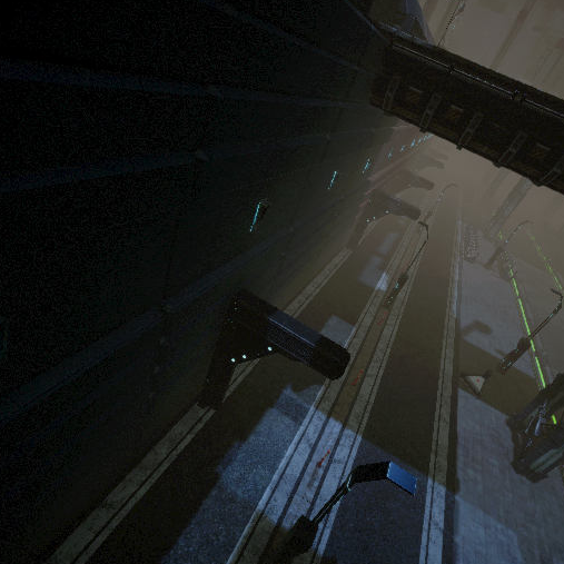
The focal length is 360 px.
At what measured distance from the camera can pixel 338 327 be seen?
1864 cm

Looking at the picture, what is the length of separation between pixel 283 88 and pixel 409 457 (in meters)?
13.3

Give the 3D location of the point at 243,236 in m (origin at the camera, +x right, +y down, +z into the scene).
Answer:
(-0.95, -1.13, 8.97)

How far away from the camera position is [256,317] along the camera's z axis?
9.73m

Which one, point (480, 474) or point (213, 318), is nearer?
point (213, 318)

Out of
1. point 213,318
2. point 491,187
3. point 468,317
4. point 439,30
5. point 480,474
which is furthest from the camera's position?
point 491,187

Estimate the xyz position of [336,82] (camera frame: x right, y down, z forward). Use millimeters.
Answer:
(1333, -4795, 8581)

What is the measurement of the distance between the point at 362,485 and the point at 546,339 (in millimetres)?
25606

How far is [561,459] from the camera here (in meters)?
13.4

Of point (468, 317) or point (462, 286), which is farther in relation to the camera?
point (462, 286)

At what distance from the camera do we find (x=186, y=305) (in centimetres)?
763

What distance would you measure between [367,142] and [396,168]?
17.3m

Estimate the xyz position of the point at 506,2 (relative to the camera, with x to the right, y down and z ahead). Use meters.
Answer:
(34.89, -43.25, 53.69)

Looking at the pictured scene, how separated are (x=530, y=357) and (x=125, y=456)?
26966mm

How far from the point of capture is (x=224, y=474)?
10.8 metres

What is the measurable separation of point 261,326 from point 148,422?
4011mm

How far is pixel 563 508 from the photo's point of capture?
13650mm

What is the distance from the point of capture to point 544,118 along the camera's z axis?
30.5 ft

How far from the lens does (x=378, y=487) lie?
12.0 metres

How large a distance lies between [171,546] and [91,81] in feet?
33.6

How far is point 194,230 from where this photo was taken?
679 centimetres

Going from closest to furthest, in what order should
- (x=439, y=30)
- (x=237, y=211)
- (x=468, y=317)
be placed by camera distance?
(x=237, y=211) < (x=468, y=317) < (x=439, y=30)

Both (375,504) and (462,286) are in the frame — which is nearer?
(375,504)
